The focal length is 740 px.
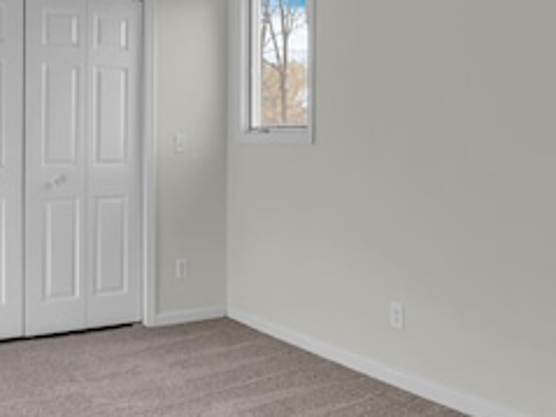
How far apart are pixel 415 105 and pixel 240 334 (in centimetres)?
185

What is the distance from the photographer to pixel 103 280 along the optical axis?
15.1 ft

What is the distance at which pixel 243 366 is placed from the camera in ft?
13.0

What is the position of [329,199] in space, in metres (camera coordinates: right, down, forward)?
(0.27, -0.06, 4.12)

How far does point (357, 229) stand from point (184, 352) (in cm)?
120

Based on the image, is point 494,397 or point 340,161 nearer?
point 494,397

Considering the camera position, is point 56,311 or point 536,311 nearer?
point 536,311

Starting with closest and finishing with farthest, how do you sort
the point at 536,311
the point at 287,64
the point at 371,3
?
the point at 536,311, the point at 371,3, the point at 287,64

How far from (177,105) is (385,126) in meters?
1.57

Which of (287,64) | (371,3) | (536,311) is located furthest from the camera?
(287,64)

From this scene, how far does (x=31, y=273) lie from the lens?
14.2ft

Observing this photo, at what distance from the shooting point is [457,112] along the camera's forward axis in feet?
11.0

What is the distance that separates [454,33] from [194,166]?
2073 millimetres

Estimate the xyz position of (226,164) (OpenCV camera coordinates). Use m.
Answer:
(-0.36, -0.31, 4.97)

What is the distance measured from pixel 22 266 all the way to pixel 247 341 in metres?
1.41

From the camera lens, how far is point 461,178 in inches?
132

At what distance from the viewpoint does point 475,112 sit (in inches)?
129

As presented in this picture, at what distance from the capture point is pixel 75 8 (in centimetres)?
434

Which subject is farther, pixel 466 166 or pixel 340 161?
pixel 340 161

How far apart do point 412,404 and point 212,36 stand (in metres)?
2.66

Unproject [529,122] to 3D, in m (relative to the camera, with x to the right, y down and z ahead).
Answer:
(1.01, -0.36, 3.07)

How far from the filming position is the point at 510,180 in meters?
3.16

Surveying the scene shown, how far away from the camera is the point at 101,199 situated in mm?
4557
